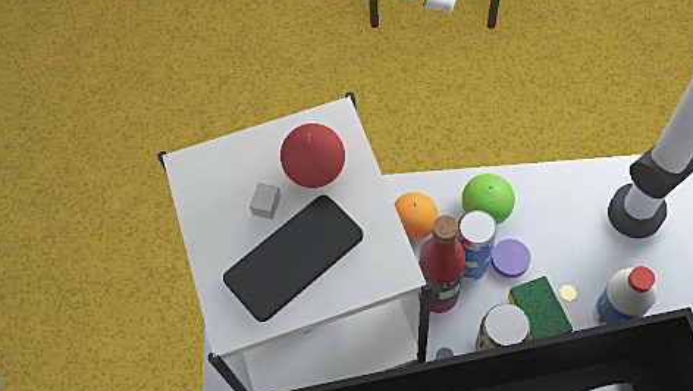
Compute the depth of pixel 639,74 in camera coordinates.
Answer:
Maybe 2.37 m.
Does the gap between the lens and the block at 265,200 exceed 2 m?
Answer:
No
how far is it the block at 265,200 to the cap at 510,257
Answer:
Somewhere around 0.44 m.
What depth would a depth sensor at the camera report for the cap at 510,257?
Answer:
Depth: 1.12 m.
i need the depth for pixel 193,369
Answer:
The camera is 2.04 m from pixel 193,369.
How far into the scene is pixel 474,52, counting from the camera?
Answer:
Roughly 2.45 m.
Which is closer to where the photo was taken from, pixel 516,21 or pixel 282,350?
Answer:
Should be pixel 282,350.
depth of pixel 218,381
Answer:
It's about 1.08 m away.
